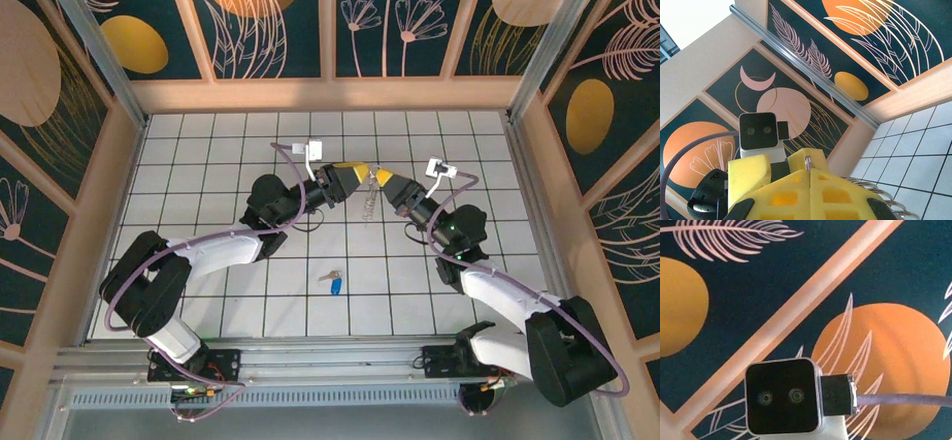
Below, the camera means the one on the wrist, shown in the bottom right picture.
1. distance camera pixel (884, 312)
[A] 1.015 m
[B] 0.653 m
B
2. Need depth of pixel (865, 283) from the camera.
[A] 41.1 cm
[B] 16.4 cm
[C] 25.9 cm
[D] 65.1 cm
D
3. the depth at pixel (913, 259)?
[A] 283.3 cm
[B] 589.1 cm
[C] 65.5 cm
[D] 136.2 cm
C
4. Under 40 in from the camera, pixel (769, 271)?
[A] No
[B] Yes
B
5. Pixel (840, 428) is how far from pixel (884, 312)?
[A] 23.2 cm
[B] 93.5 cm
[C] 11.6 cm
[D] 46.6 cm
D
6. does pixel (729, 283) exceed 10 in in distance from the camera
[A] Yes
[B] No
A
